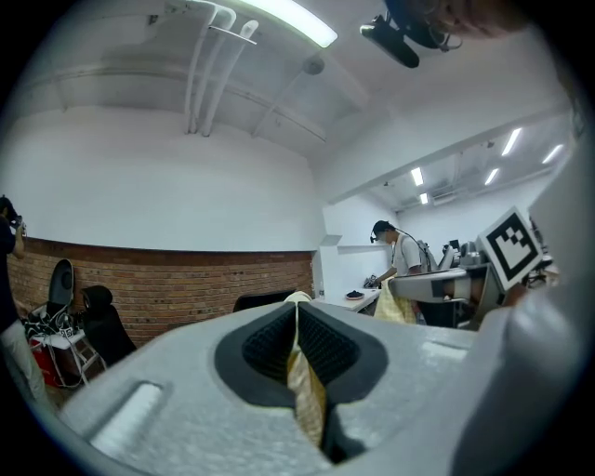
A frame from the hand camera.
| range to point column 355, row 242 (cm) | 285 |
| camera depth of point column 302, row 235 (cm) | 193 |
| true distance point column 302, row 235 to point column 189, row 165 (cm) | 160 |
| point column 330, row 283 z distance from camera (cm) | 198 |
